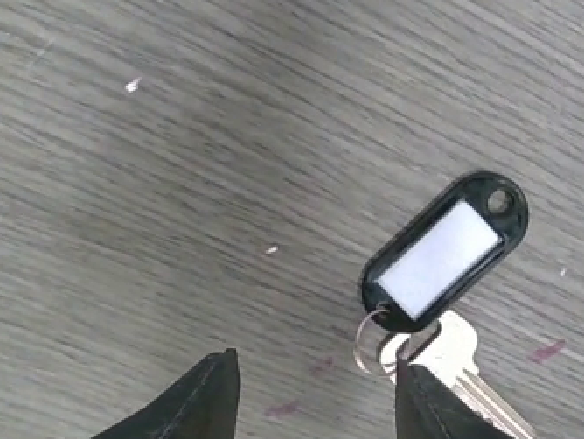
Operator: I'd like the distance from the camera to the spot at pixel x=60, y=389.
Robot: 17.0 centimetres
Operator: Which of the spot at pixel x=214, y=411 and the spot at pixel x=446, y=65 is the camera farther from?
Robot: The spot at pixel x=446, y=65
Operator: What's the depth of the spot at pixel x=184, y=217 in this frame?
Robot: 16.6 centimetres
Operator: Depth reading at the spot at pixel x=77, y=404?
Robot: 17.1 centimetres
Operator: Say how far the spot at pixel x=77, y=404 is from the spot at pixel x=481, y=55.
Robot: 13.1 centimetres
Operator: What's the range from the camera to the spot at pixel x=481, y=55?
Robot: 16.5 centimetres
